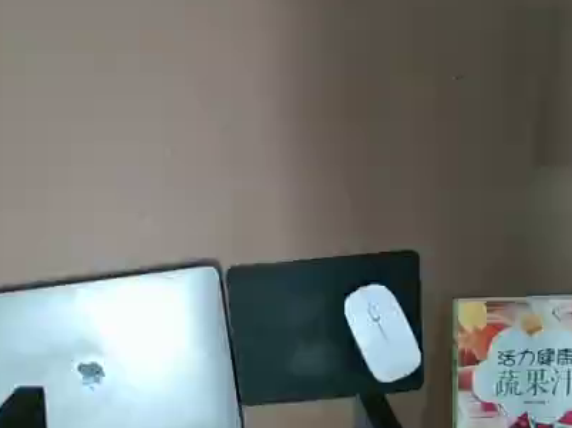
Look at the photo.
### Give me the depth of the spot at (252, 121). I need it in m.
0.567 meters.

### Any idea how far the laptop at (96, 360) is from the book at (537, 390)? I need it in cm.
48.4 centimeters.

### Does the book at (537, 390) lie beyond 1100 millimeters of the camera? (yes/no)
No.

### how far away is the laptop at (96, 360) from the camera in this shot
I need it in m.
0.580 meters.

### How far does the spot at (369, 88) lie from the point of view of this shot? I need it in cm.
57.3 centimeters.

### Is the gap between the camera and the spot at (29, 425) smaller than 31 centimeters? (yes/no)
Yes.

